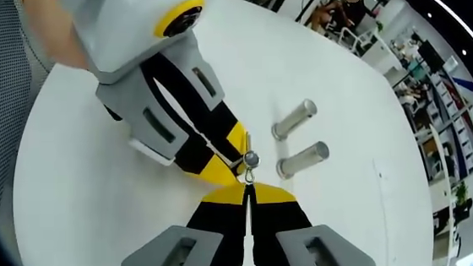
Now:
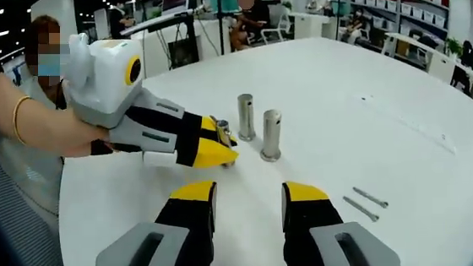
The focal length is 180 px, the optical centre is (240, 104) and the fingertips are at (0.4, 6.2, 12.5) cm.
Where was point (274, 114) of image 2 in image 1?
[325, 153]
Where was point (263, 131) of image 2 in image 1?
[300, 153]
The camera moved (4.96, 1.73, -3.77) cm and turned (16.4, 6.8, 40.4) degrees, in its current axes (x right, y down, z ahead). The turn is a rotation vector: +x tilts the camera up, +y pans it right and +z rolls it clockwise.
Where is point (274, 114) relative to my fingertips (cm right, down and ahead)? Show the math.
Same point in image 1: (325, 153)
Lens distortion: too large to triangulate
Depth by eye ≈ 18.6 cm
Right of the camera = (x − centre x) × depth / focal length = (274 − 240) × 18.6 / 180 = 3.5 cm
Down from the camera = (y − centre y) × depth / focal length = (114 − 104) × 18.6 / 180 = 1.0 cm
From the fingertips = (right, down, depth) − fingertips = (3.5, 1.0, 18.6) − (0.4, 6.2, 12.5) = (3.1, -5.2, 6.1) cm
Between the fingers? no
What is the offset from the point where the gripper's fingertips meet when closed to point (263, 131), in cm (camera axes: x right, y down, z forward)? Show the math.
Same point in image 1: (300, 153)
Lens distortion: too large to triangulate
Depth by eye ≈ 20.2 cm
Right of the camera ≈ 2.6 cm
Down from the camera ≈ 3.2 cm
From the fingertips = (right, down, depth) − fingertips = (2.6, 3.2, 20.2) − (0.4, 6.2, 12.5) = (2.2, -3.0, 7.7) cm
Between the fingers? no
